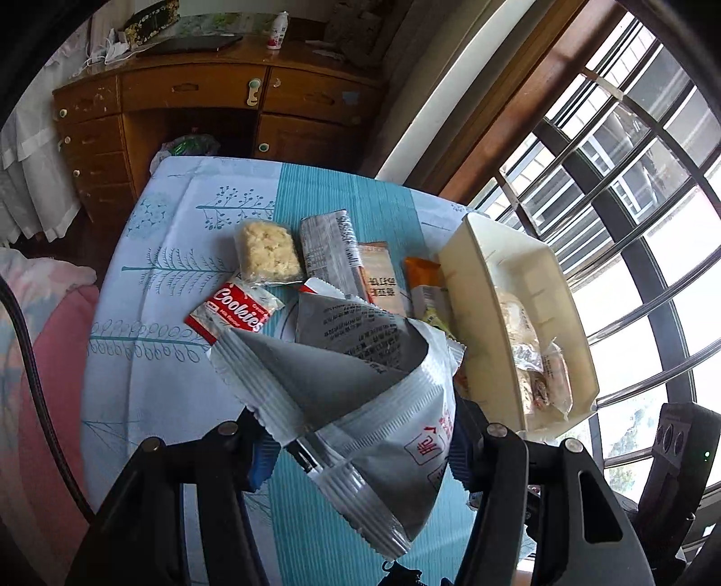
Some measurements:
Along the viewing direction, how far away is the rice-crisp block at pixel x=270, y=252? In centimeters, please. 27.4 centimeters, roughly.
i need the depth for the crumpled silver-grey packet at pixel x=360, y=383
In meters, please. Somewhere near 0.076 meters.
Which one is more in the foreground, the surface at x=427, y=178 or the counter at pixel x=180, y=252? Closer: the counter at pixel x=180, y=252
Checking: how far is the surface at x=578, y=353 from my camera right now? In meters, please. Roughly 0.360 meters.
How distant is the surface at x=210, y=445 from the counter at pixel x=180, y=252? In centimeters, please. The distance is about 28.0 centimeters.
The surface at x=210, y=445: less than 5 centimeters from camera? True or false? False.
